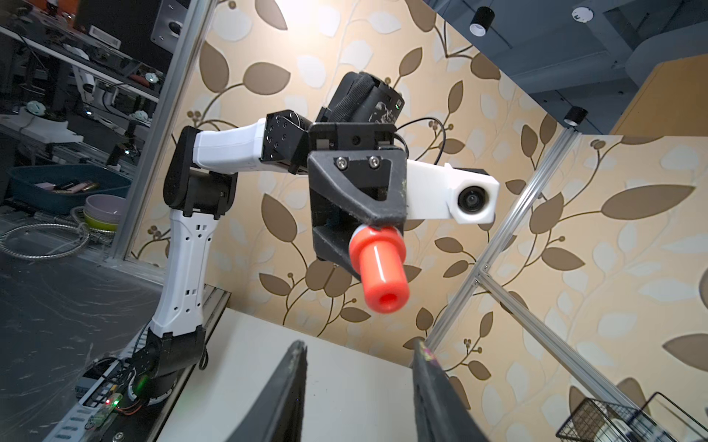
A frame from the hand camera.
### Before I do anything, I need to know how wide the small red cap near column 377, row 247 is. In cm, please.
2.0 cm.

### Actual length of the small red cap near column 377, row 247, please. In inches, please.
1.3 in.

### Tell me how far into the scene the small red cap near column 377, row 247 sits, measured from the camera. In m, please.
0.106 m.

